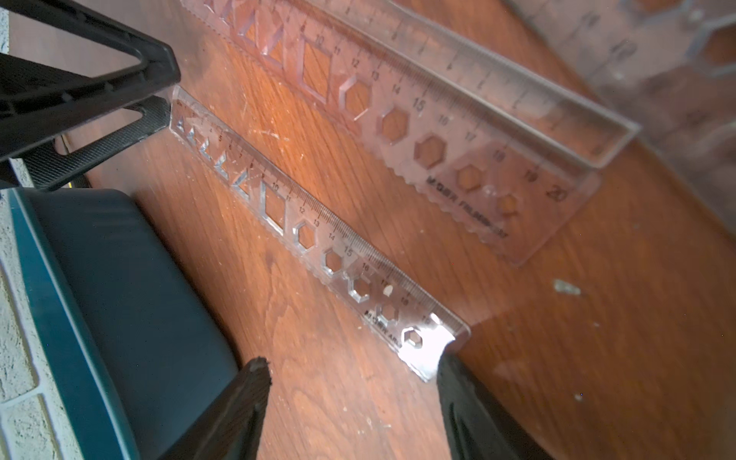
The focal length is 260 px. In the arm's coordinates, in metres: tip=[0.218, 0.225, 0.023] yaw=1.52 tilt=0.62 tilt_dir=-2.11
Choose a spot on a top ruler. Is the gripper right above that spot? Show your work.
Top ruler: pixel (496, 142)
Where the gripper would land: (382, 350)
Gap right in the image ≈ 0.035 m
Gap up in the image ≈ 0.077 m
Image right, in the arm's axes = (cos(yaw), sin(yaw)) = (cos(1.52), sin(1.52)) = (0.051, 0.999)
Image up, in the arm's axes = (-sin(yaw), cos(yaw)) = (-0.999, 0.051)
Move = gap right × image right + gap up × image up = 0.035 × (0.051, 0.999) + 0.077 × (-0.999, 0.051) = (-0.075, 0.039) m
New position = tip + move = (0.218, 0.225) + (-0.075, 0.039) = (0.143, 0.264) m
Length of the move = √((-0.075)² + 0.039²) = 0.085 m
Lined up (within 0.02 m)? 0.085 ≥ 0.02, so no
